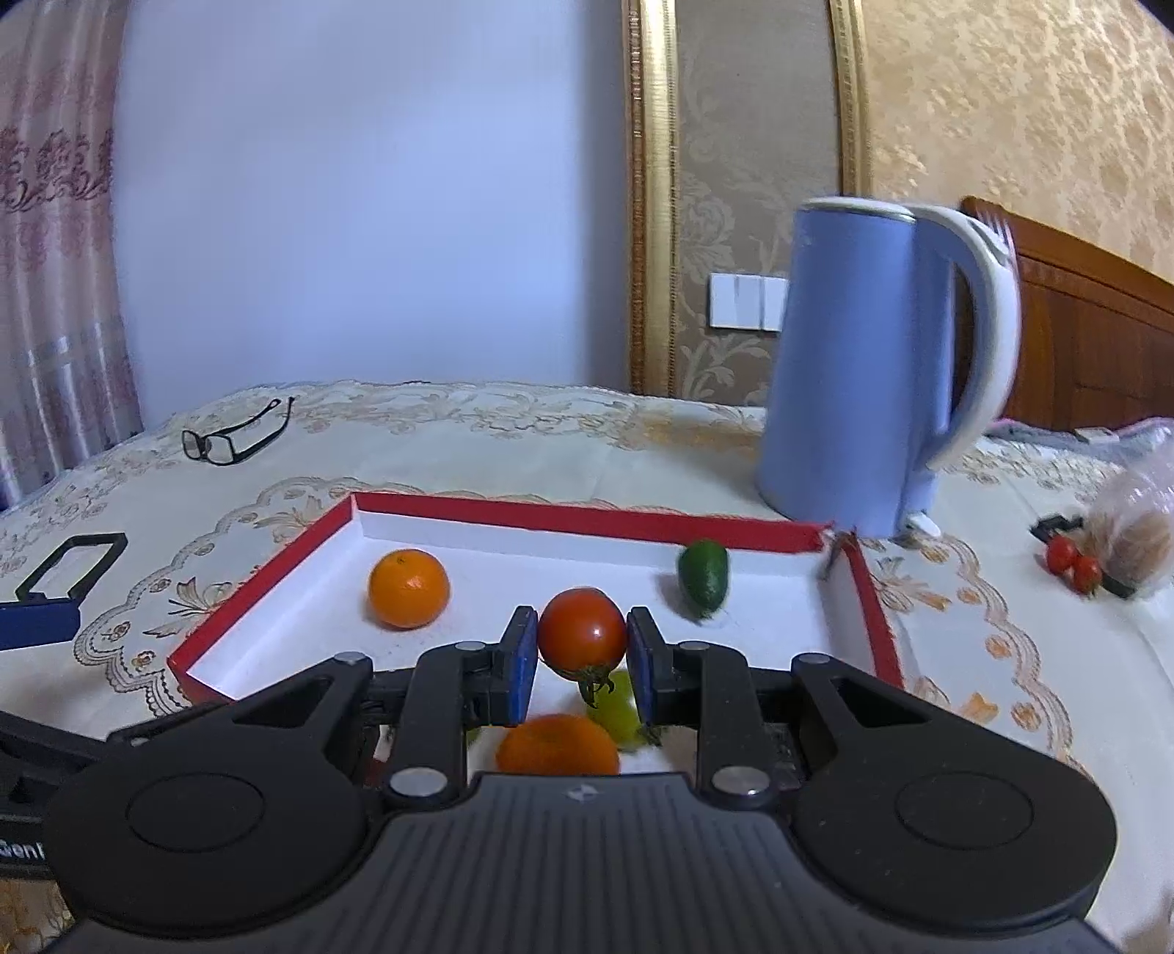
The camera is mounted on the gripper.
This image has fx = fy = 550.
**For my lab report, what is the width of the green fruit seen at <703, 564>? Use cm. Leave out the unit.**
2.6

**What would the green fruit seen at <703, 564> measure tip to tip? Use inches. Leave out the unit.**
1.7

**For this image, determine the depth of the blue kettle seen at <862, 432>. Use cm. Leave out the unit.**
33.3

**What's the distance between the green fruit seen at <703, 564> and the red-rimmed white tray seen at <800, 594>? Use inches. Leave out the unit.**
2.7

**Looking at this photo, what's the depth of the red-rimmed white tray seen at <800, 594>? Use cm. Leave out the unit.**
29.5

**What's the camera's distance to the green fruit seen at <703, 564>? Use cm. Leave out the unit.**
28.2

